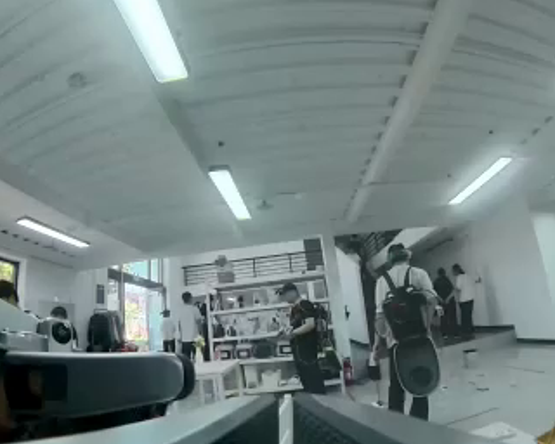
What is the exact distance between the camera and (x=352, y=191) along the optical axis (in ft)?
12.214

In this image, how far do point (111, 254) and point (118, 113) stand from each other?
10.987ft

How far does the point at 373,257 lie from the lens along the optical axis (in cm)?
538.0

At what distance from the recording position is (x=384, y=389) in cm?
298.6

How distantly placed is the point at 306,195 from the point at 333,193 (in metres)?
0.404

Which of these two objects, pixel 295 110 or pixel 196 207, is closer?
pixel 295 110

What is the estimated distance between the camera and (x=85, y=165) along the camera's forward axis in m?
2.425

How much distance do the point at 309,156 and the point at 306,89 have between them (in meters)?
0.937

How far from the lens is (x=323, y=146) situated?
9.131 feet

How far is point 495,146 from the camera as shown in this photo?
2.733 metres

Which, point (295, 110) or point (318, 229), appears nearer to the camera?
point (295, 110)

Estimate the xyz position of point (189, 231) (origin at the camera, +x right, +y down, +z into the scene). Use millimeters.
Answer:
(-1445, 134, 4250)

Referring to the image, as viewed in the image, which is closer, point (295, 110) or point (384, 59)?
point (384, 59)

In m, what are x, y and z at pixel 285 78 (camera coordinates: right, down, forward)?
(0.052, -1.113, 1.968)

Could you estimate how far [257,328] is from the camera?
367.2cm

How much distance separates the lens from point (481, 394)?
2.012 m

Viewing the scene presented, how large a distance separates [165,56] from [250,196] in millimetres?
2416

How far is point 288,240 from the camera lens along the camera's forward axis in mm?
4534

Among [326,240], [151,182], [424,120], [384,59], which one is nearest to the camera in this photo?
[384,59]

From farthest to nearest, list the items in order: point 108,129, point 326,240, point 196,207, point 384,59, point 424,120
point 326,240, point 196,207, point 424,120, point 108,129, point 384,59

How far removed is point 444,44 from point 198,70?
5.503 ft

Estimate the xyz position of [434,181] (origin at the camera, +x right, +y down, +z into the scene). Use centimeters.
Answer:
(225.8, -65.6, 348.8)

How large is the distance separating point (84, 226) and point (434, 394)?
17.551 ft
